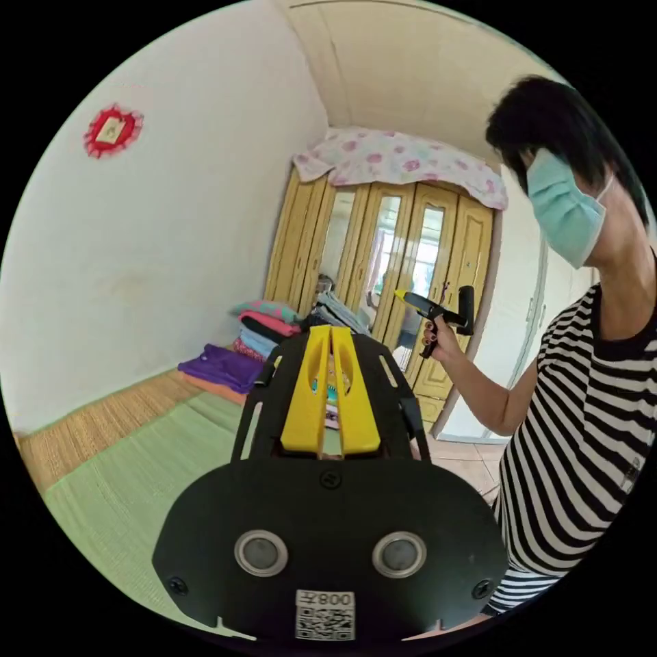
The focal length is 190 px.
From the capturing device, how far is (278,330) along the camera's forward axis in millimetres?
1224

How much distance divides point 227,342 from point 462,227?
2076 millimetres

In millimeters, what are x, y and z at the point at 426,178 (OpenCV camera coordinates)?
(716, -1150, 1041)

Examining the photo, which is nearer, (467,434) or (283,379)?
(283,379)

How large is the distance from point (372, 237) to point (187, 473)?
174.2 centimetres

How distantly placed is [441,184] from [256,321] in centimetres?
178.4

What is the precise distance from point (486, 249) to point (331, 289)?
1400 millimetres

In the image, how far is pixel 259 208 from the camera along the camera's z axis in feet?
4.009

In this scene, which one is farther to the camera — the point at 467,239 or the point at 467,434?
the point at 467,434

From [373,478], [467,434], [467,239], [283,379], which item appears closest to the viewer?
[373,478]

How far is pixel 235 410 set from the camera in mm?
752

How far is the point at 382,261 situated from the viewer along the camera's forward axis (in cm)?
144.5

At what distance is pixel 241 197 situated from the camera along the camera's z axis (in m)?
1.004

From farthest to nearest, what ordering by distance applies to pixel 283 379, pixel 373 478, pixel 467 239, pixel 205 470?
pixel 467 239, pixel 205 470, pixel 283 379, pixel 373 478

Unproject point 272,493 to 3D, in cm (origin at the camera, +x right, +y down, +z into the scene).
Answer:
(-1.6, 4.5, 4.2)

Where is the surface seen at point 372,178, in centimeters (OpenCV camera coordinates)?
(33.2, -120.8, 119.1)

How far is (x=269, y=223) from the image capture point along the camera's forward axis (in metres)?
1.406

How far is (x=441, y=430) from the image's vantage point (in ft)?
5.164

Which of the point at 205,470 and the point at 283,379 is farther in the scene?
the point at 205,470

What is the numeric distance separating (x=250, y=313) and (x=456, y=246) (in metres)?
1.663

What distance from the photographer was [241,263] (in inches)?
49.51

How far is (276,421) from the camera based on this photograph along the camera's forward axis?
68 mm

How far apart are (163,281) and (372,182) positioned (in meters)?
1.614
